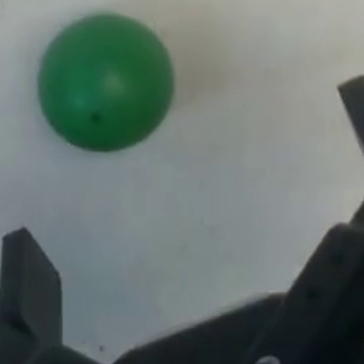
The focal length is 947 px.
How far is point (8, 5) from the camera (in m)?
0.314
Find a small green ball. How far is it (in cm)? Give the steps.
Position in the image: (105, 81)
Edges: (106, 13), (106, 150)
Apparent span = 150 − 13 = 137 px
Actual span ≈ 4.1 cm
Distance from the camera = focal length × actual span ÷ apparent span = 947 × 4.1 ÷ 137 = 28.3 cm
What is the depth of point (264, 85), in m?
0.324
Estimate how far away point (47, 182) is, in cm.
35.3
